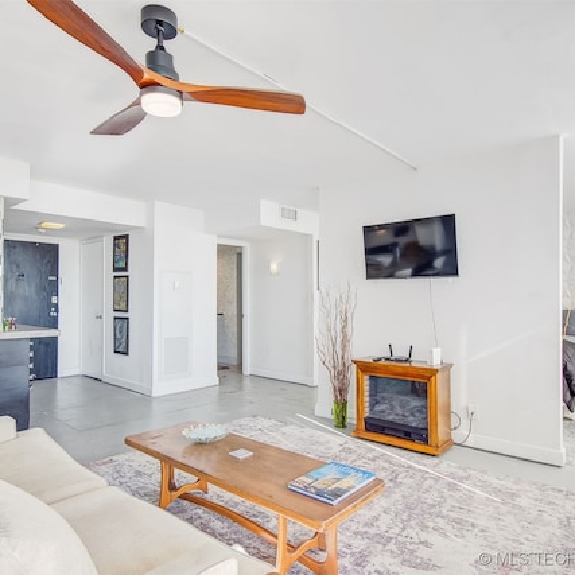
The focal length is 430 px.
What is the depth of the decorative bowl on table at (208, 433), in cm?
251.2
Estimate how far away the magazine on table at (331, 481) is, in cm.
192.7
